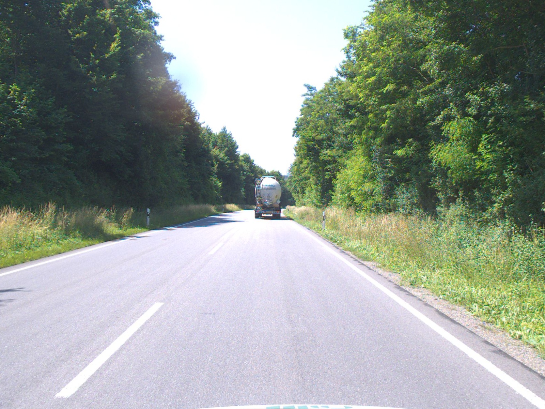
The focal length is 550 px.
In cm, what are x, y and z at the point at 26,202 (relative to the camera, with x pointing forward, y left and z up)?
(2447, 1086, 7)

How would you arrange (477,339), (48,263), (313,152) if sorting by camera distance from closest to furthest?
(477,339), (48,263), (313,152)

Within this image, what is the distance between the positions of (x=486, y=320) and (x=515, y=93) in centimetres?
994

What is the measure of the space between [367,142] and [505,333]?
3124cm

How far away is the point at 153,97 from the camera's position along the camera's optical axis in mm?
38757

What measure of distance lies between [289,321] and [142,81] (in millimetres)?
36592

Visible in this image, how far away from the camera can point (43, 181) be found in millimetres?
28716

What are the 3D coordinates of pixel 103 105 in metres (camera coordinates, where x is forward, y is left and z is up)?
(35.50, 10.89, 6.05)

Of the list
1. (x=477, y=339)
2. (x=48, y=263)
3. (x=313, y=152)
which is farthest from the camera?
(x=313, y=152)

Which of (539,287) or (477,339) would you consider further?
(539,287)

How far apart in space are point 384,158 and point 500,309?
2379 cm

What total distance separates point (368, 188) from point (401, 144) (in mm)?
4837

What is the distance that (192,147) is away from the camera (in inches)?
3128

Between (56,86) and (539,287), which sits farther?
(56,86)

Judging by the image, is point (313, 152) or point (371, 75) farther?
point (313, 152)

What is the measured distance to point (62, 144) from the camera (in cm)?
3069

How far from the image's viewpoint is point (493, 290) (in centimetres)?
933

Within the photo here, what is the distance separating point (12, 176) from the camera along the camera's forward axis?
74.3 feet

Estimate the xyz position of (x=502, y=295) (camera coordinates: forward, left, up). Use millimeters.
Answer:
(8779, -3688, -1389)

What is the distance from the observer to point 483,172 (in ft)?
58.9

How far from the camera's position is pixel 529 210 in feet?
49.2

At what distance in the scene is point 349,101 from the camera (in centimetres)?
3599

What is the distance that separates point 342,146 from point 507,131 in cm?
3585
